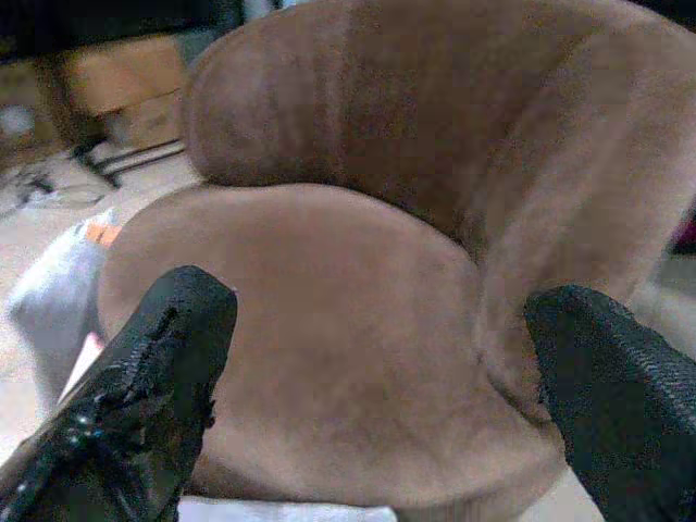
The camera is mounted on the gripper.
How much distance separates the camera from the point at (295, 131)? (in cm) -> Estimated at 83.8 cm.
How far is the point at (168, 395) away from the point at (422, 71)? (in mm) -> About 730 mm.
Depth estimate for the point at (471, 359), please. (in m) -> Looks like 0.503 m.
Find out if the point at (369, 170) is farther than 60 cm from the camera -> yes
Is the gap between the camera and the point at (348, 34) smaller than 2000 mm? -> yes
